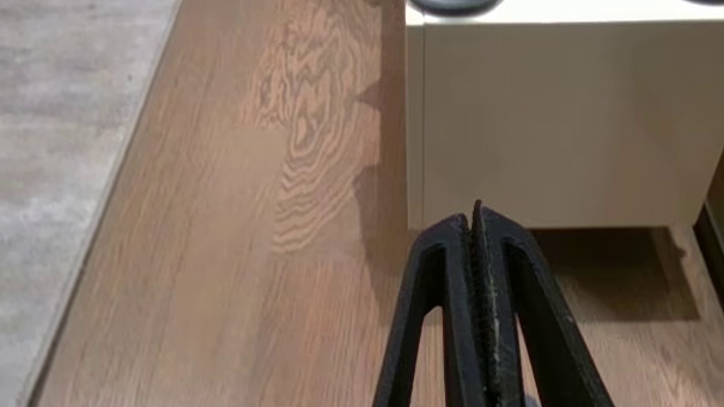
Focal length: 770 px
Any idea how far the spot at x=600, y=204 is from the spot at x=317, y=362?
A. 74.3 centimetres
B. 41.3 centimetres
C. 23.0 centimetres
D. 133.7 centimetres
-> B
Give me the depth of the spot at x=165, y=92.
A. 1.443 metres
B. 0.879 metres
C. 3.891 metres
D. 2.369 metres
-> A
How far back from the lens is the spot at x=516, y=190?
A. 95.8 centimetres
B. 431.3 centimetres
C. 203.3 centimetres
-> A
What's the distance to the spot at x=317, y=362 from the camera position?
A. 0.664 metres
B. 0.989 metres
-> B
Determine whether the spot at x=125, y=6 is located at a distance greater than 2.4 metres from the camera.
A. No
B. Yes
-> A
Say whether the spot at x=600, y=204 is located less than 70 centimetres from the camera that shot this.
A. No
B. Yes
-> A
